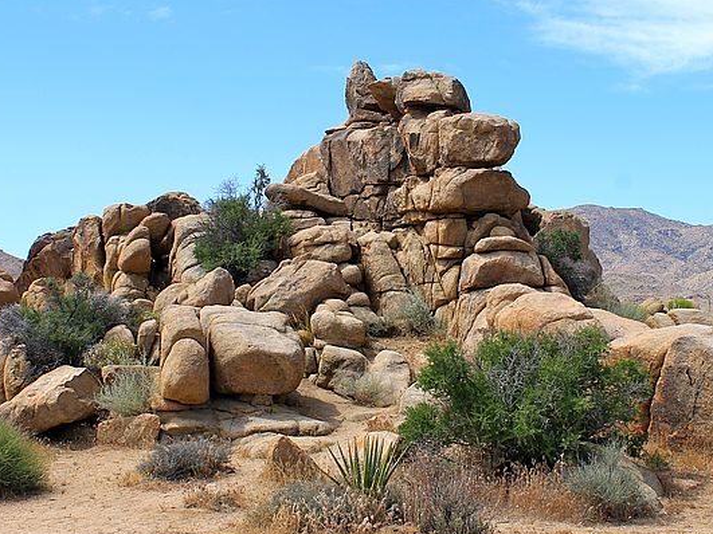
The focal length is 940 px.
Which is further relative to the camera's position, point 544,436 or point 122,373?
point 122,373

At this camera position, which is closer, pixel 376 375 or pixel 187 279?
pixel 376 375

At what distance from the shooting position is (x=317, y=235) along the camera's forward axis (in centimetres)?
2490

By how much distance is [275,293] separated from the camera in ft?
72.1

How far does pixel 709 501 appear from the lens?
1162cm

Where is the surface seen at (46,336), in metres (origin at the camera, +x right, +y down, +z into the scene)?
(-5.88, 1.31, 17.94)

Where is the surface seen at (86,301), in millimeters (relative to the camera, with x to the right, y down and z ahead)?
(-5653, 719, 19820)

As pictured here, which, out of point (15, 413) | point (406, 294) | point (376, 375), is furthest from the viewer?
point (406, 294)

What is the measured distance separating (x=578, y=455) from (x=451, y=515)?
307 cm

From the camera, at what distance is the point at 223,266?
23741mm

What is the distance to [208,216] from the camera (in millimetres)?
26409

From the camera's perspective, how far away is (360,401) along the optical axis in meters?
18.1

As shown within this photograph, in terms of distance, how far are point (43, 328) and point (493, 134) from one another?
39.1 ft

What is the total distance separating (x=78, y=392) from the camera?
52.6 ft

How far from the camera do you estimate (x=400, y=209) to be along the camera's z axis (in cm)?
2575

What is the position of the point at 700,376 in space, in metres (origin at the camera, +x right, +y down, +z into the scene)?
(4.90, 1.56, 13.23)

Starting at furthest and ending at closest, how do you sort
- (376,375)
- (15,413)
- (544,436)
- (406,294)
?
(406,294)
(376,375)
(15,413)
(544,436)

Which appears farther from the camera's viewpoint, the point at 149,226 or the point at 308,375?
the point at 149,226

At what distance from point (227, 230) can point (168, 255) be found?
123 inches

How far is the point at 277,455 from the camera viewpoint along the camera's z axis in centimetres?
1240

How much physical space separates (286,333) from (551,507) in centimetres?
808

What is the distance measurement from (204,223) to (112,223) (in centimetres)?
435

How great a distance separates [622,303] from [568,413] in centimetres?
1548
